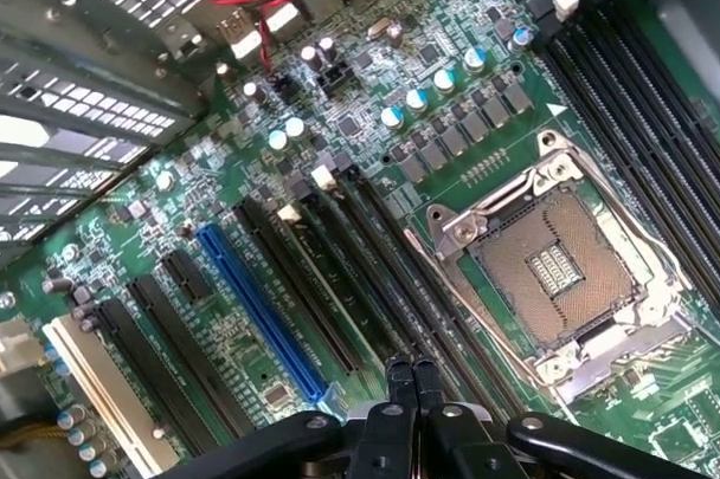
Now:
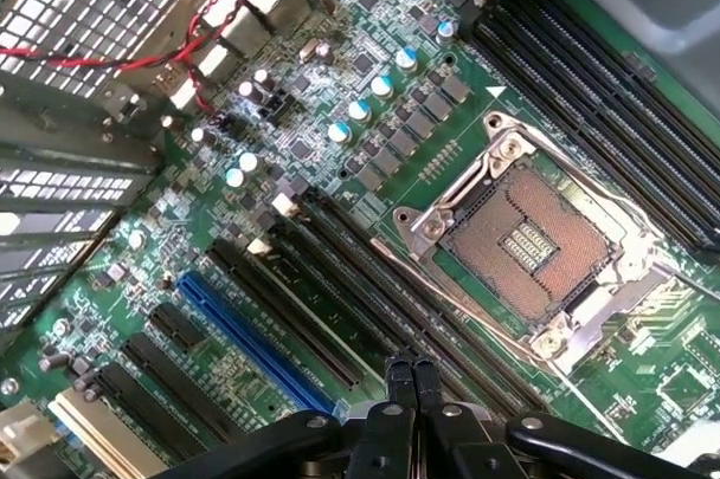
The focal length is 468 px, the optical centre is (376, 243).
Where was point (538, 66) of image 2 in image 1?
[603, 94]
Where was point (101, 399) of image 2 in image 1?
[95, 332]
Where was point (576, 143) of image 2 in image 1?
[624, 178]
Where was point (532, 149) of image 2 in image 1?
[579, 175]
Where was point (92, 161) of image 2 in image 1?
[143, 92]
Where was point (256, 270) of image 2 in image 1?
[278, 236]
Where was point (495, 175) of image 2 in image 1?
[537, 193]
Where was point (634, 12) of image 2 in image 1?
[711, 60]
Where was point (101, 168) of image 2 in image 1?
[149, 101]
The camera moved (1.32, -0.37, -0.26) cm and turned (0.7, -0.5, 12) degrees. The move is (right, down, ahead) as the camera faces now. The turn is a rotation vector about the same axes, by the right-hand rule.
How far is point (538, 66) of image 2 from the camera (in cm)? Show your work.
Match in image 1: (603, 94)
Lens distortion: small
Without the rotation = (603, 94) rotated by (-0.7, 0.5, -12) degrees = (572, 55)
Shift in x = 572 - 538 = 34 px
Pixels from centre = 572 - 376 = 196 px
Depth = (focal length * move right - pixels from centre * move ahead) / shift = (468 * 1.32 - 196 * (-0.26)) / 34 = (617.76 - (-50.96)) / 34 = 668.72 / 34 = 19.7 cm
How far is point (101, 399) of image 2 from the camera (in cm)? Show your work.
Match in image 1: (95, 332)
Lens distortion: small
Without the rotation = (95, 332) rotated by (-0.7, 0.5, -12) degrees = (125, 393)
Shift in x = 125 - 101 = 24 px
Pixels from centre = 125 - 376 = -251 px
Depth = (focal length * move right - pixels from centre * move ahead) / shift = (468 * 1.32 - (-251) * (-0.26)) / 24 = (617.76 - 65.26) / 24 = 552.5 / 24 = 23.0 cm
